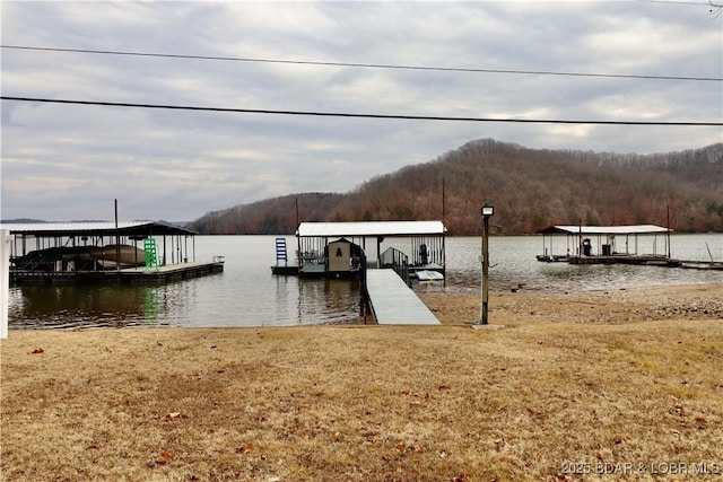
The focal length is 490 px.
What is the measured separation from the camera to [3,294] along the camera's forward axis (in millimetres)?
5289

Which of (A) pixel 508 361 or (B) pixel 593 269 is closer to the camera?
(A) pixel 508 361

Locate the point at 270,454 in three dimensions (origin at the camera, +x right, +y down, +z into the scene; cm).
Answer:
(-90, 211, 488)

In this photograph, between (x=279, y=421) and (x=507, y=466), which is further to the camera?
(x=279, y=421)

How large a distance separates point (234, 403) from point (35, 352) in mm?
4798

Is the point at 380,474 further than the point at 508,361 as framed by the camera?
No

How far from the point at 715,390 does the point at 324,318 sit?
51.1 ft

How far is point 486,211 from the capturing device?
1182 centimetres

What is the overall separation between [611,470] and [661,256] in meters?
53.4

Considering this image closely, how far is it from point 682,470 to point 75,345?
9.63 metres

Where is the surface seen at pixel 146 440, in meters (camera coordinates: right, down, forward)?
(-2.27, 2.11, 5.19)

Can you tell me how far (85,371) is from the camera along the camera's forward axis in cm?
759

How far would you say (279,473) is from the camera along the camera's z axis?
452 centimetres

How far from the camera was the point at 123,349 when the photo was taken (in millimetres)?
9039

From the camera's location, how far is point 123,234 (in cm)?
4072

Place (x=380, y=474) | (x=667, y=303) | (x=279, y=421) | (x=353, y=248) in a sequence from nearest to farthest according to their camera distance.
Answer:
(x=380, y=474)
(x=279, y=421)
(x=667, y=303)
(x=353, y=248)

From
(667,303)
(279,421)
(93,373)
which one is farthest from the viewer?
(667,303)

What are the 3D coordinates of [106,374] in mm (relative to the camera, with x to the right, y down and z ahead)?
(-3863, 2022, 7465)

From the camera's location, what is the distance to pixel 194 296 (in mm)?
29734

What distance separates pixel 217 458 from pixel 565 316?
1568cm

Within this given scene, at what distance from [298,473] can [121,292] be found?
101 ft

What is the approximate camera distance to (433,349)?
8695mm

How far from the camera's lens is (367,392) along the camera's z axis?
21.4ft
